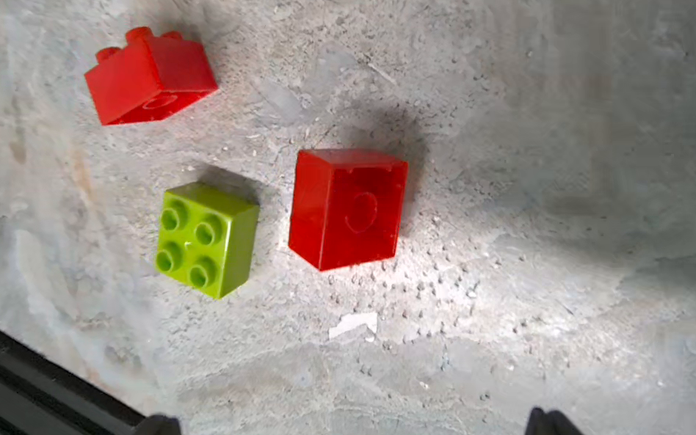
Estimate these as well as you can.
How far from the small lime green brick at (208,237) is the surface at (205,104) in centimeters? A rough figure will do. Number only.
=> 5
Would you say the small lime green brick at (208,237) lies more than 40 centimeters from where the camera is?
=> No.
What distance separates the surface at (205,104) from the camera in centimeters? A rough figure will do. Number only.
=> 19
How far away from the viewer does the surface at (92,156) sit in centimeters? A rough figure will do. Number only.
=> 22
